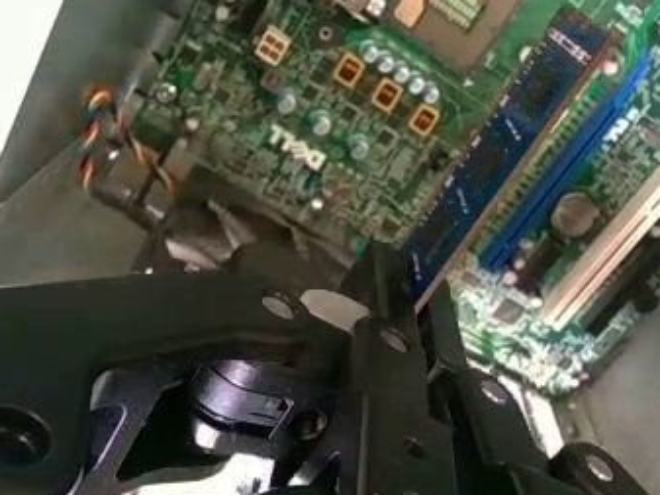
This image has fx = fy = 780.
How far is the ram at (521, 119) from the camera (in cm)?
13.6
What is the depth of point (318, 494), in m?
0.089
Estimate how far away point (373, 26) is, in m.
0.307
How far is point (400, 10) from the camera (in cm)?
30.2
